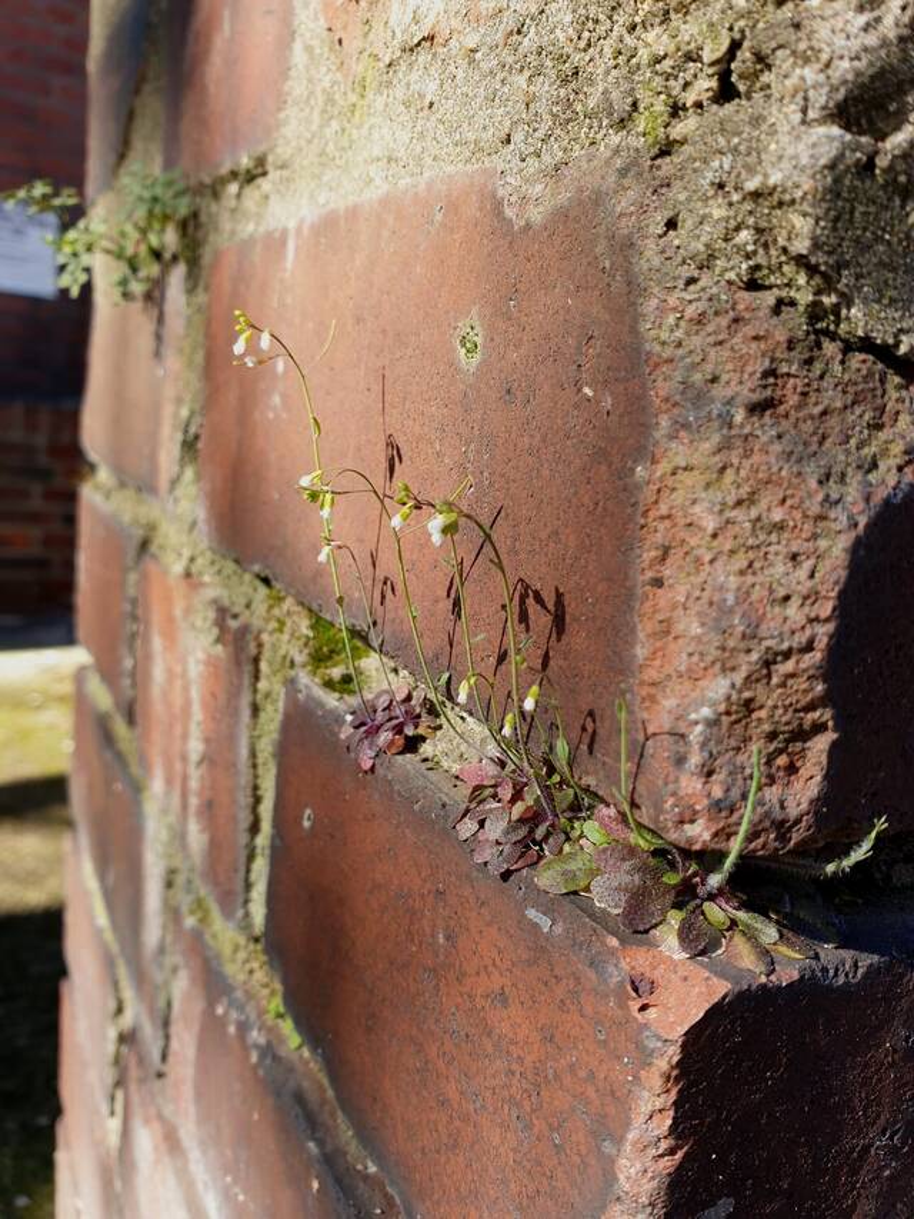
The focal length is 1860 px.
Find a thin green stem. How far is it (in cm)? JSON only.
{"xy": [326, 528], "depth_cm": 29.9}
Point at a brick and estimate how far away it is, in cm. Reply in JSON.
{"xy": [446, 413], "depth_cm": 26.2}
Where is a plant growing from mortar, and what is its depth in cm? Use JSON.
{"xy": [524, 739], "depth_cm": 24.9}
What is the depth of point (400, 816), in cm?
27.5
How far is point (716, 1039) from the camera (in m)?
0.223
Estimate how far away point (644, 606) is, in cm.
22.3
